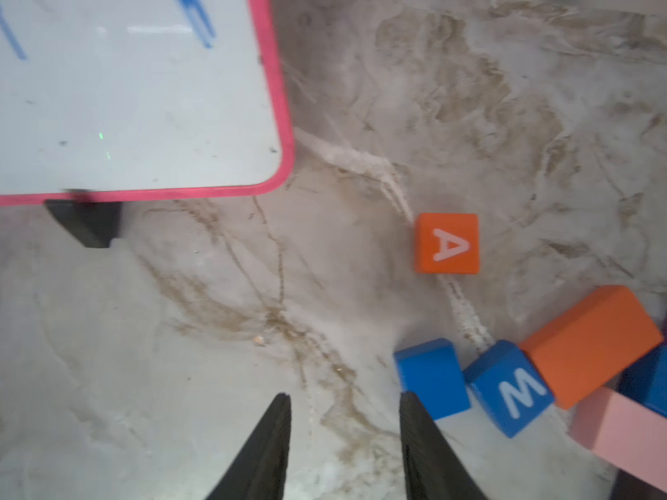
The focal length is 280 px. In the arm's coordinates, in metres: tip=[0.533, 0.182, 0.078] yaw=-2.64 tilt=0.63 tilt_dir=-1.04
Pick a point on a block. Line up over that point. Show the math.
Block: at (606, 332)
Spot straight below the gripper: (350, 369)
Offset right in the image: about 0.124 m
Offset up in the image: about 0.021 m
Image right, in the arm's axes = (cos(yaw), sin(yaw)) = (cos(-2.64), sin(-2.64)) = (-0.877, -0.481)
Image up, in the arm's axes = (-sin(yaw), cos(yaw)) = (0.481, -0.877)
Move = offset right * image right + offset up * image up = 0.124 * (-0.877, -0.481) + 0.021 * (0.481, -0.877) = (-0.099, -0.078) m
New position = tip + move = (0.533, 0.182) + (-0.099, -0.078) = (0.434, 0.104) m
Length of the move = sqrt((-0.099)^2 + (-0.078)^2) = 0.126 m
Lined up before the move (within 0.02 m)? 0.126 >= 0.02, so no
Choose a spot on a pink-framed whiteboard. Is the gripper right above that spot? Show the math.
Pink-framed whiteboard: at (228, 123)
Spot straight below the gripper: (350, 369)
Offset right in the image: about -0.049 m
Offset up in the image: about 0.099 m
Image right, in the arm's axes = (cos(yaw), sin(yaw)) = (cos(-2.64), sin(-2.64)) = (-0.877, -0.481)
Image up, in the arm's axes = (-sin(yaw), cos(yaw)) = (0.481, -0.877)
Move = offset right * image right + offset up * image up = -0.049 * (-0.877, -0.481) + 0.099 * (0.481, -0.877) = (0.091, -0.063) m
New position = tip + move = (0.533, 0.182) + (0.091, -0.063) = (0.624, 0.119) m
Length of the move = sqrt(0.091^2 + (-0.063)^2) = 0.111 m
Lined up (within 0.02 m)? 0.111 >= 0.02, so no
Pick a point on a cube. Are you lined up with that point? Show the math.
Cube: at (511, 391)
Spot straight below the gripper: (350, 369)
Offset right in the image: about 0.077 m
Offset up in the image: about -0.006 m
Image right, in the arm's axes = (cos(yaw), sin(yaw)) = (cos(-2.64), sin(-2.64)) = (-0.877, -0.481)
Image up, in the arm's axes = (-sin(yaw), cos(yaw)) = (0.481, -0.877)
Move = offset right * image right + offset up * image up = 0.077 * (-0.877, -0.481) + (-0.006) * (0.481, -0.877) = (-0.070, -0.032) m
New position = tip + move = (0.533, 0.182) + (-0.070, -0.032) = (0.463, 0.150) m
Length of the move = sqrt((-0.070)^2 + (-0.032)^2) = 0.077 m
Lined up (within 0.02 m)? 0.077 >= 0.02, so no
